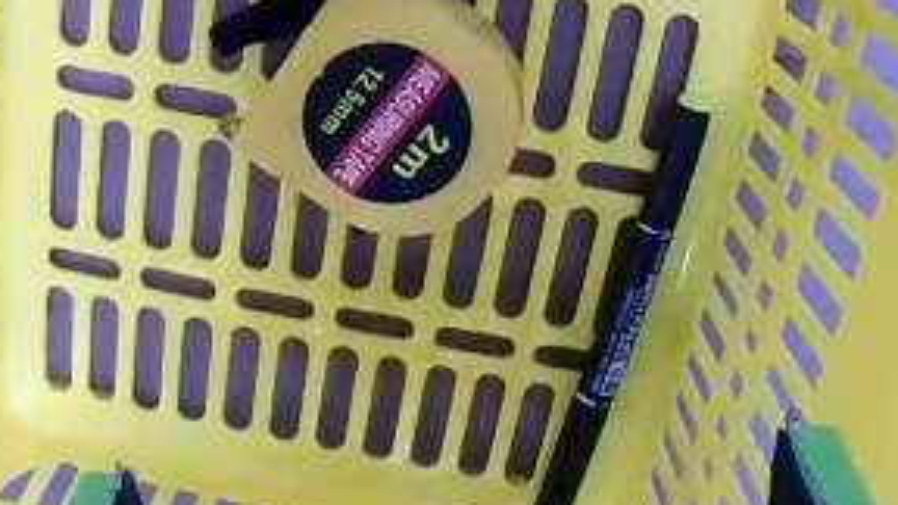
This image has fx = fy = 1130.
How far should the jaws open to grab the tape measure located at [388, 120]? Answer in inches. ~2.2in
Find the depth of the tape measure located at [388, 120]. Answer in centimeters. ~25.8cm
